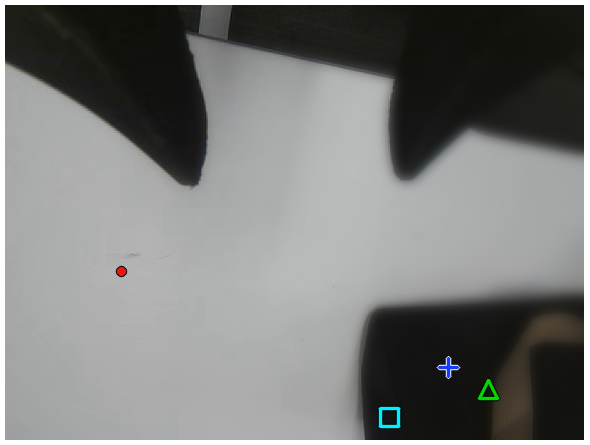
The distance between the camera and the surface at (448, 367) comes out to 358 mm.
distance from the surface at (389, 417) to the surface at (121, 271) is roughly 249 mm
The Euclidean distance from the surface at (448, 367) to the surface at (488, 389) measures 32 mm.
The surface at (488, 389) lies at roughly 343 mm from the camera.
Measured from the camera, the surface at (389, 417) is 346 mm away.
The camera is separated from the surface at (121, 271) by 374 mm.
